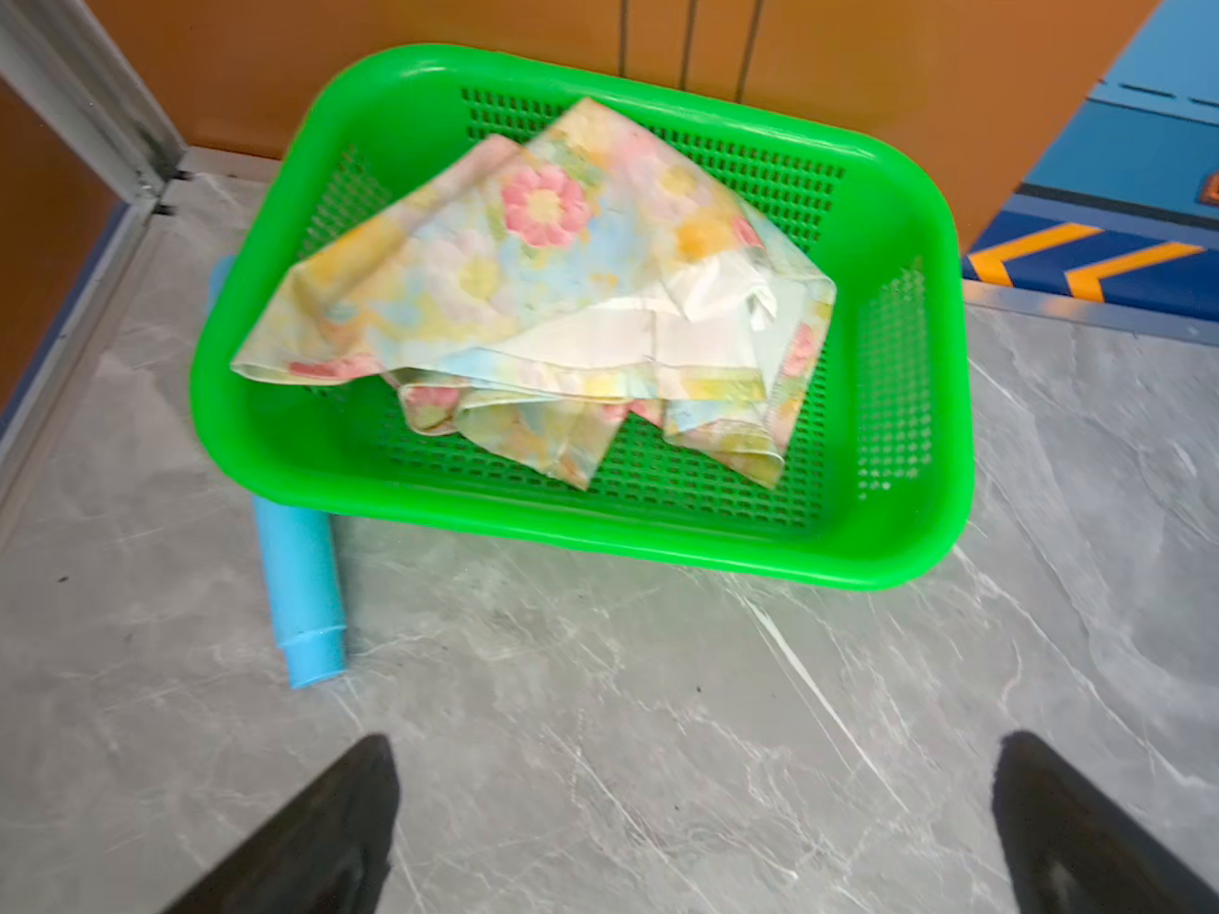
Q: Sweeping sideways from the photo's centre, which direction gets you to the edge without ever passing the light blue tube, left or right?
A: right
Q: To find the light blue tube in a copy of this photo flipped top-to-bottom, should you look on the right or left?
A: left
